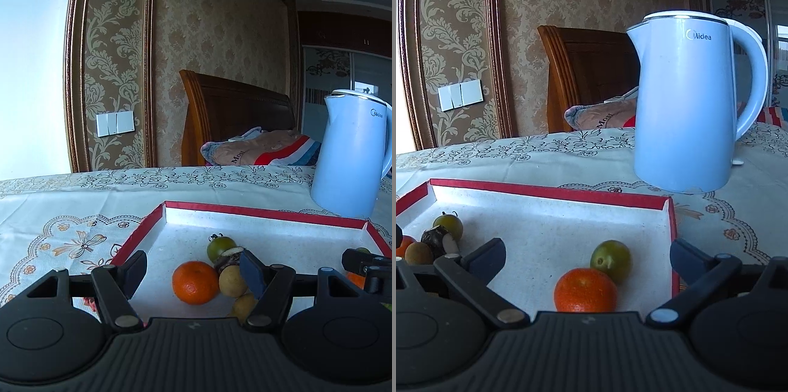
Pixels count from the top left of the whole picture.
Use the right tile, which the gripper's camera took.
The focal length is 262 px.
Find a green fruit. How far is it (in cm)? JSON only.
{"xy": [611, 260], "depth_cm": 18.6}
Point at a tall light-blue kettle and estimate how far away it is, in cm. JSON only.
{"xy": [687, 106], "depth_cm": 29.6}
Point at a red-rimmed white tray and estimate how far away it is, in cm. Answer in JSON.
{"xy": [546, 189], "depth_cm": 28.5}
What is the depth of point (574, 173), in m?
0.397
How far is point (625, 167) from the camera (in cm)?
40.7
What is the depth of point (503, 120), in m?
1.040
